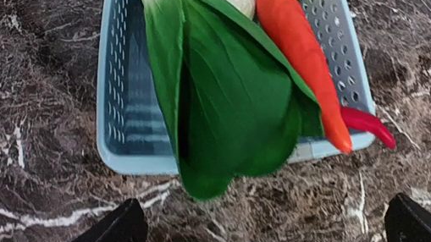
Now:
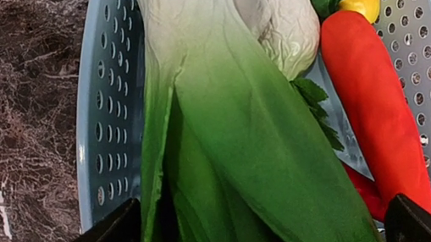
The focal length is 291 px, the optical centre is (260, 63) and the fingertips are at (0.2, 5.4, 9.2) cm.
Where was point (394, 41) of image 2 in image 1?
[314, 7]
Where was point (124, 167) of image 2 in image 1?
[122, 92]
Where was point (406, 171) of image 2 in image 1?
[311, 71]
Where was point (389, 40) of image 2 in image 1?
[311, 7]
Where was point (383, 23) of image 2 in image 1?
out of view
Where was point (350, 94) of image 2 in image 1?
[272, 32]
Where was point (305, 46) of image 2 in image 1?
[243, 8]
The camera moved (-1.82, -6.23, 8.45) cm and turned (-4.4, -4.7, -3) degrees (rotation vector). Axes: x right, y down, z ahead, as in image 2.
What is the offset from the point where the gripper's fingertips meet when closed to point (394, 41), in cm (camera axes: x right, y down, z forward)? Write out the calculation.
Same point in image 1: (314, 7)
Lens distortion: large, but it has little effect on this depth
Without the rotation = (314, 7) rotated by (4.4, 4.7, 3) degrees = (344, -14)
Disparity in y = -14 - 41 = -55 px
Pixels from centre = -14 - 63 = -77 px
Depth = (focal length · move down - pixels from centre · move ahead) / disparity = (291 · (-6.23) - (-77) · 8.45) / (-55) = (-1812.93 - (-650.65)) / (-55) = -1162.28 / (-55) = 21.1 cm
Right of the camera ≈ 10.5 cm
Down from the camera ≈ -1.7 cm
Offset = (right, down, depth) - fingertips = (10.5, -1.7, 21.1) - (0.2, 5.4, 9.2) = (10.3, -7.1, 11.9) cm
If I closed now, would that point be between the fingertips? no
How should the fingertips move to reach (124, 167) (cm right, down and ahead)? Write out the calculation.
Same point in image 1: (122, 92)
Lens distortion: too large to triangulate
Depth ≈ 15.0 cm
Right of the camera ≈ -7.9 cm
Down from the camera ≈ 6.1 cm
Offset = (right, down, depth) - fingertips = (-7.9, 6.1, 15.0) - (0.2, 5.4, 9.2) = (-8.1, 0.7, 5.8) cm
If I closed now, would that point be between the fingertips? no
